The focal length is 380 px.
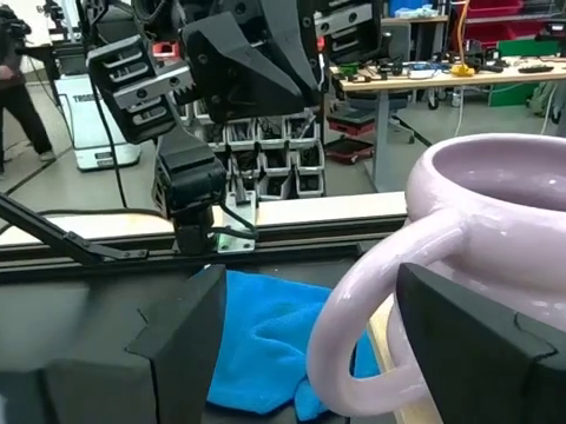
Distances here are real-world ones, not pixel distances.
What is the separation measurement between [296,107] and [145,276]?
392mm

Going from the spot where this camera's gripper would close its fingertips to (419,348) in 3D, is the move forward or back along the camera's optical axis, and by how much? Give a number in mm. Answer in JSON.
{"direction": "back", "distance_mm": 19}

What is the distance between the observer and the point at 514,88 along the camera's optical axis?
3573mm

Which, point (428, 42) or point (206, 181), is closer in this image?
point (206, 181)

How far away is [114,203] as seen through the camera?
2.71 m

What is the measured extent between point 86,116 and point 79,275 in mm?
3133

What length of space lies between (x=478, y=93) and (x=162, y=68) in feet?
14.11

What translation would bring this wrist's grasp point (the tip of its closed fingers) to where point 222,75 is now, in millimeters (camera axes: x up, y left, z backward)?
(97, 43, -106)

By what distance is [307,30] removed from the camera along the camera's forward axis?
229 mm

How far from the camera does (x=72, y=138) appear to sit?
10.624ft

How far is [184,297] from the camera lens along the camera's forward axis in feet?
0.27

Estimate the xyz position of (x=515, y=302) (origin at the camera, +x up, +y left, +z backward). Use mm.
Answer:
(-27, -69, -113)

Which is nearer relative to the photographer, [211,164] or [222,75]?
[222,75]

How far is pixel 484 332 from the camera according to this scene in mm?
66

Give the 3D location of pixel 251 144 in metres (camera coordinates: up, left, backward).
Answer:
(0.375, 0.175, -2.094)

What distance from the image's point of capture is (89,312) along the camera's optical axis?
0.44 meters

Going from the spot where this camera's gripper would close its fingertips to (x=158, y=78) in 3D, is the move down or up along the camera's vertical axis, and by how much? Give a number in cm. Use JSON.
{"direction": "up", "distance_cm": 9.8}

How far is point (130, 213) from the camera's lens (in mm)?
653

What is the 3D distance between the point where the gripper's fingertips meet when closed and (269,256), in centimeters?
39.7

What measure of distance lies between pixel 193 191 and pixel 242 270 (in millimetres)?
119

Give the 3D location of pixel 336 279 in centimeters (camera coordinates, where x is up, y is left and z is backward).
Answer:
(-8.3, -6.5, -46.3)

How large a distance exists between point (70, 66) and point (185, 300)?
3611 mm

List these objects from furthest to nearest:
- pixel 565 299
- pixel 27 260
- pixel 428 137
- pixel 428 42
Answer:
pixel 428 42, pixel 428 137, pixel 27 260, pixel 565 299

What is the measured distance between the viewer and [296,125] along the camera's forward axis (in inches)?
82.75

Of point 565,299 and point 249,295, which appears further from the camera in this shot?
point 249,295

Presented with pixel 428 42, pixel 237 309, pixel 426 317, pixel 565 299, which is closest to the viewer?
pixel 426 317

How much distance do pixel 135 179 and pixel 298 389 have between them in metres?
2.96
